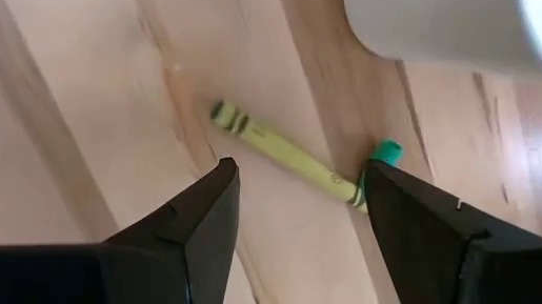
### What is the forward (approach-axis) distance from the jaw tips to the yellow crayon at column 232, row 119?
1.2 inches

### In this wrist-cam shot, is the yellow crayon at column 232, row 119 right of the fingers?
No

